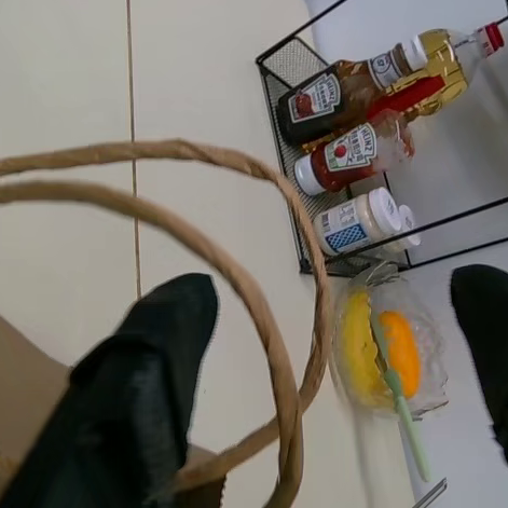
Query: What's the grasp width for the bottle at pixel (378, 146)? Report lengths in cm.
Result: Around 5.9cm, I'd say.
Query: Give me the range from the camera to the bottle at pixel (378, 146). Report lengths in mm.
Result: Depth: 481mm.
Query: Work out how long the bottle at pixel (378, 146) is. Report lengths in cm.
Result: 14.6cm.
